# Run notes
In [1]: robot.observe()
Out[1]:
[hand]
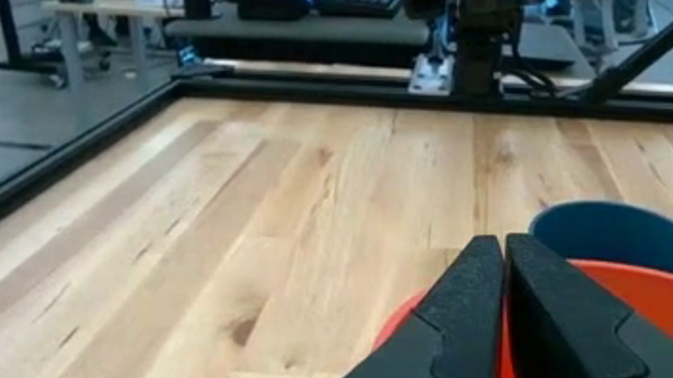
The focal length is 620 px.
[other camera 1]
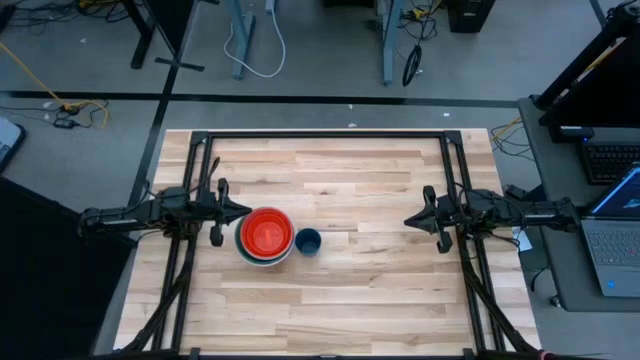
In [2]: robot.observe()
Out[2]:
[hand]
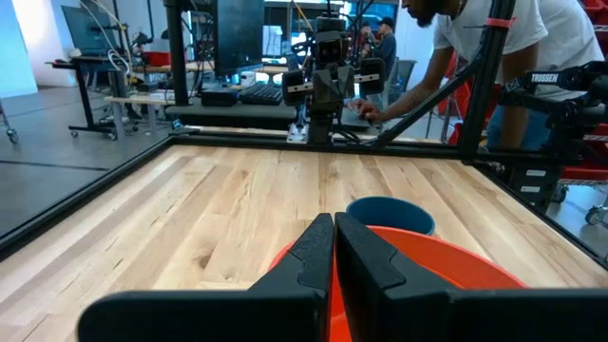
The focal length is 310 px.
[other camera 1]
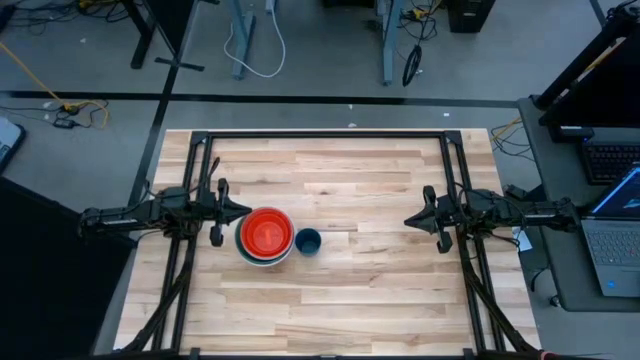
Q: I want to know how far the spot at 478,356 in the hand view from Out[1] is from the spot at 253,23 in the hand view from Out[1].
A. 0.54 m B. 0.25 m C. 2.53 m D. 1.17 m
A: D. 1.17 m
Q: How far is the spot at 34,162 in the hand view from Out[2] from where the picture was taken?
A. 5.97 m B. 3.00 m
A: B. 3.00 m
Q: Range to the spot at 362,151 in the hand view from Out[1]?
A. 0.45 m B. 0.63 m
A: B. 0.63 m
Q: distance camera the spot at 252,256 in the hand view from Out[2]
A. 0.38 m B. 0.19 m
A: A. 0.38 m
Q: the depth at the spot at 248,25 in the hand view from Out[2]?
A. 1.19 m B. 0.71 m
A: A. 1.19 m
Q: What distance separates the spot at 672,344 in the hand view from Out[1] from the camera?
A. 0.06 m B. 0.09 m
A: A. 0.06 m
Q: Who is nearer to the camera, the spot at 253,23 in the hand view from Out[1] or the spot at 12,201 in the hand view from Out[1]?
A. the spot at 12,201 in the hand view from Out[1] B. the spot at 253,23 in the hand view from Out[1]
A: A. the spot at 12,201 in the hand view from Out[1]
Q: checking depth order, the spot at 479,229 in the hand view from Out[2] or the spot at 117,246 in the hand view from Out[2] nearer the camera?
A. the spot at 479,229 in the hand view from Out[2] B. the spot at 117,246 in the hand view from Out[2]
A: B. the spot at 117,246 in the hand view from Out[2]
